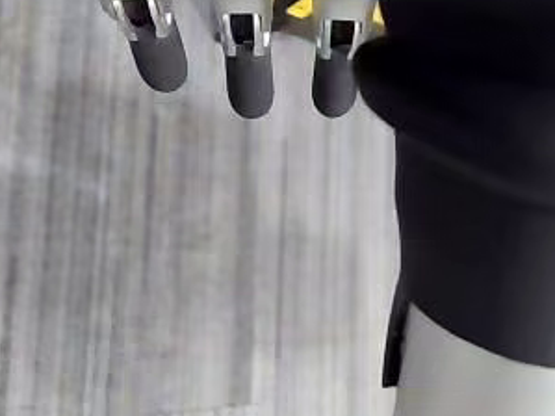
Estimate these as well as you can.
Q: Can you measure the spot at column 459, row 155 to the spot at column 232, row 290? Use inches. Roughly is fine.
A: 27 inches
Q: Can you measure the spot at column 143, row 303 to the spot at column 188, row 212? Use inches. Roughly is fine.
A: 5 inches
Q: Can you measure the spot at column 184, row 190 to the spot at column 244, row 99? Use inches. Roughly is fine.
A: 20 inches
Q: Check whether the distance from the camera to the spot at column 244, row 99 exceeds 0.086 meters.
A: yes
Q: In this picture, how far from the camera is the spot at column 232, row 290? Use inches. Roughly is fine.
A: 29 inches
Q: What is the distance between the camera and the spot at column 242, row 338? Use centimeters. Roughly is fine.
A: 74 centimeters
